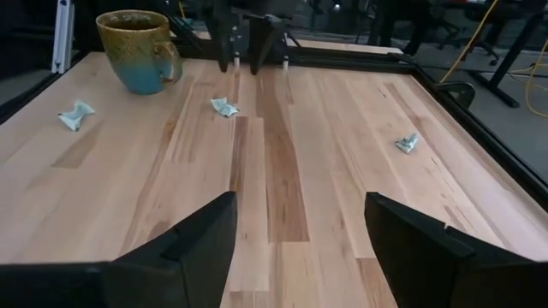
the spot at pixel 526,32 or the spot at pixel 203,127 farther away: The spot at pixel 526,32.
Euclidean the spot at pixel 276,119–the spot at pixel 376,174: 17.8 cm.
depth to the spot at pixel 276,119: 45.4 cm.
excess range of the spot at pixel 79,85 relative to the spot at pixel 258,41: 7.4 cm.
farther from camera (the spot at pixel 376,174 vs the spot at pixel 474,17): The spot at pixel 474,17.
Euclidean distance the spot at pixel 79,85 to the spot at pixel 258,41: 32.3 cm.
